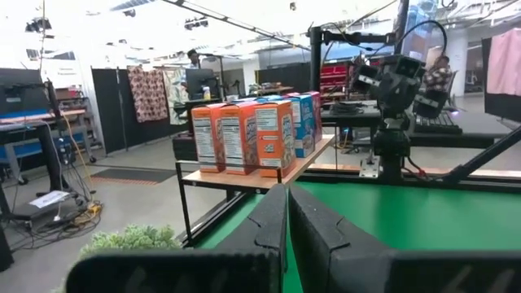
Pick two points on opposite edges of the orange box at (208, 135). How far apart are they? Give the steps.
Physical span ≈ 12.6 cm
Endpoints: (208, 104), (208, 172)
Apparent span = 172 - 104 = 68 px
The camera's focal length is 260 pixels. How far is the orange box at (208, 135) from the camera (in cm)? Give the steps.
Distance = focal length · physical span / apparent span = 260 · 12.6 / 68 = 48.2 cm
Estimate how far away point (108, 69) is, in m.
4.871
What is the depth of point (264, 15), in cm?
480.2
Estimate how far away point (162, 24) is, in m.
5.128
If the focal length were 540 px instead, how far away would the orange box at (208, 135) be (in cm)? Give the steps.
Distance = focal length · physical span / apparent span = 540 · 12.6 / 68 = 100.1 cm
